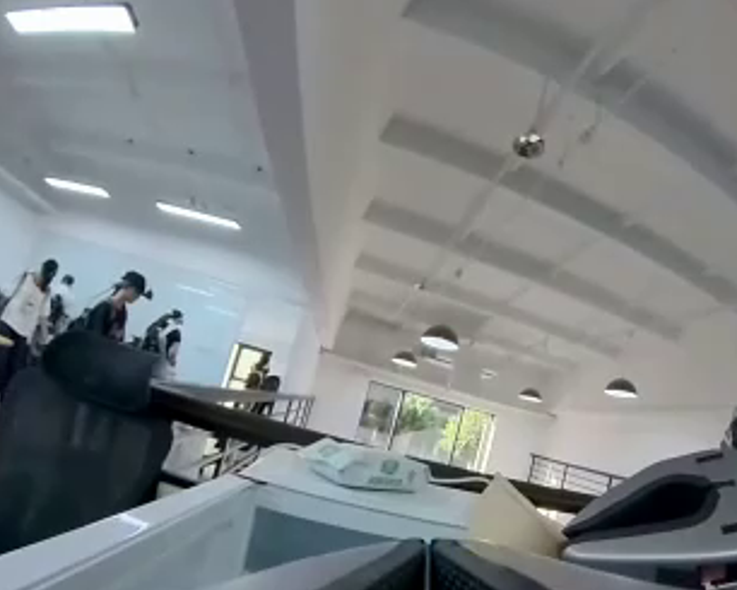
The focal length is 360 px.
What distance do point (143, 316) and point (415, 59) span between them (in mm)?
4837

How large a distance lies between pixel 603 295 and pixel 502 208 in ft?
7.80

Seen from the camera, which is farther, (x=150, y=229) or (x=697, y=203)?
(x=150, y=229)

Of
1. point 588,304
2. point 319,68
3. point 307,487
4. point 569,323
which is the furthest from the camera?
point 569,323

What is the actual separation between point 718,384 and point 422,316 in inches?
195.28

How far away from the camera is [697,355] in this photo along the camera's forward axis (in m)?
4.26

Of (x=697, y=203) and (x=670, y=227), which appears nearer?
(x=697, y=203)

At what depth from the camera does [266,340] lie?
17.486 ft

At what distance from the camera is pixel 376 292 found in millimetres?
6274

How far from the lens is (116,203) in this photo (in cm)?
549.8

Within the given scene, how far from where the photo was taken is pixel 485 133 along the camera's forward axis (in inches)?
127.98

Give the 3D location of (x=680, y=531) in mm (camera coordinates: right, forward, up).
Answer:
(151, 113, -111)

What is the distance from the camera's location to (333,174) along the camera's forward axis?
250.4cm

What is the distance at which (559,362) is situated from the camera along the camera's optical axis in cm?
623.3

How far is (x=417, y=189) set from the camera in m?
4.44

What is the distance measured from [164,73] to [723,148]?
5.25m

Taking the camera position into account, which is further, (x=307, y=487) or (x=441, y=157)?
(x=441, y=157)

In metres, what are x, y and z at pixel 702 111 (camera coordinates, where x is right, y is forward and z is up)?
(2.348, 1.941, 1.487)

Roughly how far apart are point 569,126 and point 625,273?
269.2 centimetres

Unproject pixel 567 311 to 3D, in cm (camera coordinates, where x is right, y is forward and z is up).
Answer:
(336.5, 562.3, -20.7)

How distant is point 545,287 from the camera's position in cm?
522.9

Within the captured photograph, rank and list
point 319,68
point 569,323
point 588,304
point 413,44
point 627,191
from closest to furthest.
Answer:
point 319,68
point 413,44
point 627,191
point 588,304
point 569,323

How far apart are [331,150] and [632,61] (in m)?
2.11
